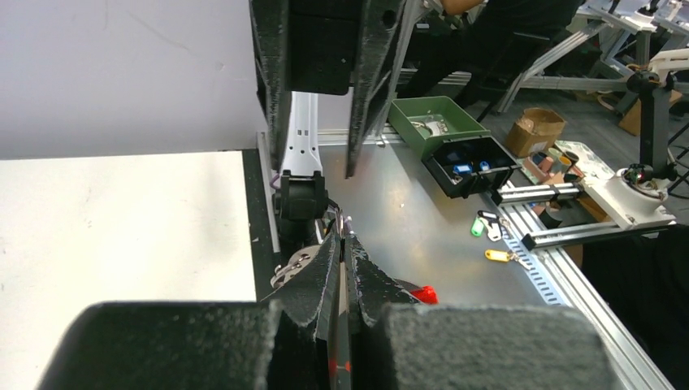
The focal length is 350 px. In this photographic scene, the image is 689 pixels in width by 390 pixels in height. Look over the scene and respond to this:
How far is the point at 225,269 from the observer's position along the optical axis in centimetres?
57.0

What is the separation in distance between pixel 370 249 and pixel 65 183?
574mm

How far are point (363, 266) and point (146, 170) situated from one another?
2.361ft

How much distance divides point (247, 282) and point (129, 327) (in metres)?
0.562

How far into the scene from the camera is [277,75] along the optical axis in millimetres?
180

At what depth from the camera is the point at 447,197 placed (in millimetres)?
782

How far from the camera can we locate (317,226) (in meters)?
0.646

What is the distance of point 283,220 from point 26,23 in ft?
1.711

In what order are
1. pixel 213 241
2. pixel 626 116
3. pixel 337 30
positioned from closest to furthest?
1. pixel 337 30
2. pixel 213 241
3. pixel 626 116

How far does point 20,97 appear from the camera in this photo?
0.635m

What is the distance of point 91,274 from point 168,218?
0.467ft

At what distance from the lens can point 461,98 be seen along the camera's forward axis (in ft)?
7.027

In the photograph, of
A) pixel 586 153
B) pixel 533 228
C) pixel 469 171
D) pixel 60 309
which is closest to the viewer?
pixel 60 309

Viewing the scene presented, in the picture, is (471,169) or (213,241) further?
(471,169)

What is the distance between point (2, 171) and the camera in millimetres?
635

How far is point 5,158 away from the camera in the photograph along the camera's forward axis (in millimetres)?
704

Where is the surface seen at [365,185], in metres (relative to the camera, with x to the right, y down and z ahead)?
(0.035, -0.028, 0.767)

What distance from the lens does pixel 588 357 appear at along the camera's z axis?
0.099 feet

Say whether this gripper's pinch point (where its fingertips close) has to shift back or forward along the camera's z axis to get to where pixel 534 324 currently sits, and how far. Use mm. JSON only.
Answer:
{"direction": "back", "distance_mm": 117}

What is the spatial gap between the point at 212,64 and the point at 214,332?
75.8cm

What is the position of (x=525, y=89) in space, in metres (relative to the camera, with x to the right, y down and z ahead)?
(1.597, -0.986, 3.167)

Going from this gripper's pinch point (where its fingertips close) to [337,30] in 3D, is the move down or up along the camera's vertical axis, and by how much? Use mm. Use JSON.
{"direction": "up", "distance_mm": 115}

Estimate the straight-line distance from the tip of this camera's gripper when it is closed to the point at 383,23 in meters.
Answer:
0.112

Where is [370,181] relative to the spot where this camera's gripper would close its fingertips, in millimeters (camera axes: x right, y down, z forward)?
(50, -56, 630)

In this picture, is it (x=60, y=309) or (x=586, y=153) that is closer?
(x=60, y=309)

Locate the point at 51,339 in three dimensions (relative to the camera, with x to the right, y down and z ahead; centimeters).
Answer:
(-39.1, 18.5, 45.8)

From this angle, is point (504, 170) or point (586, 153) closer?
point (504, 170)
